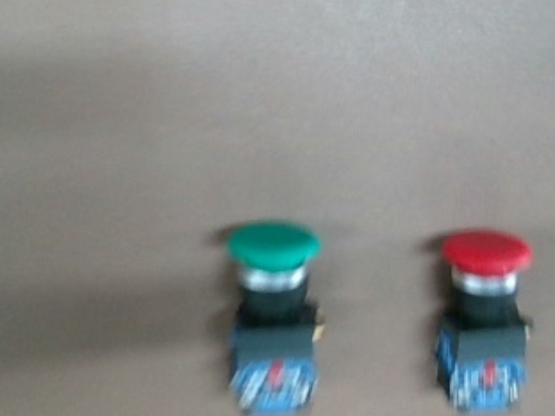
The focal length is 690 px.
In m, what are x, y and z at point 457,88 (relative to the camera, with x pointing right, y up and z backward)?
(0.078, 0.051, -0.294)

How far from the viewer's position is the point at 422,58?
0.29 meters

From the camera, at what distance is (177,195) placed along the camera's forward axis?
0.962ft

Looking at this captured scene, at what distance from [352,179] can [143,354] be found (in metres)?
0.12

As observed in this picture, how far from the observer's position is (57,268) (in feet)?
0.97

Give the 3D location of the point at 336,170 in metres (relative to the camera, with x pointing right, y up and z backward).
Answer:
(0.026, 0.016, -0.298)

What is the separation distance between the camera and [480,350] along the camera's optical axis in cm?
29.4

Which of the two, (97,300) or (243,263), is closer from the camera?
(243,263)

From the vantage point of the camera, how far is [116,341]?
306mm

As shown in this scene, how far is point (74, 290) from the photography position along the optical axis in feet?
0.98

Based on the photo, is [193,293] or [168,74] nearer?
[168,74]

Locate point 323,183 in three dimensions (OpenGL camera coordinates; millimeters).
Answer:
(20, 11, -298)

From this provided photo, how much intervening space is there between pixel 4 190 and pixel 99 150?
0.04 meters

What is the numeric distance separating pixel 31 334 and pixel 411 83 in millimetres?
194

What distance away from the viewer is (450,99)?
0.29 meters

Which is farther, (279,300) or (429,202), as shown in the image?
(429,202)

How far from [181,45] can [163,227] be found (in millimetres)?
75

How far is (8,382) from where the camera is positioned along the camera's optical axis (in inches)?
12.00

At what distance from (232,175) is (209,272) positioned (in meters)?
0.04

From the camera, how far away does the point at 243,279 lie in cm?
28.1

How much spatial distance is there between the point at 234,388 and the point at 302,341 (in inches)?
1.33
